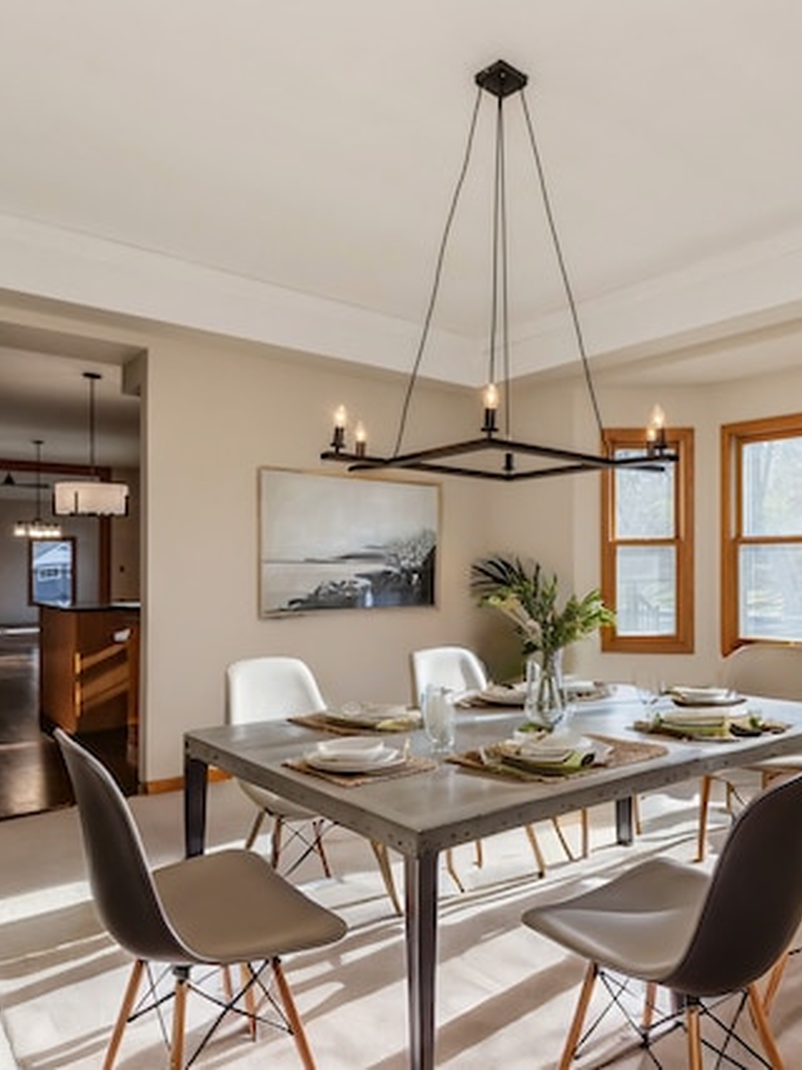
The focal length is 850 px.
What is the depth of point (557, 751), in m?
2.23
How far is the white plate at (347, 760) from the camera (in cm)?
219.3
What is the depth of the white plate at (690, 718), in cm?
271.9
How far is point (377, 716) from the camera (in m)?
2.83
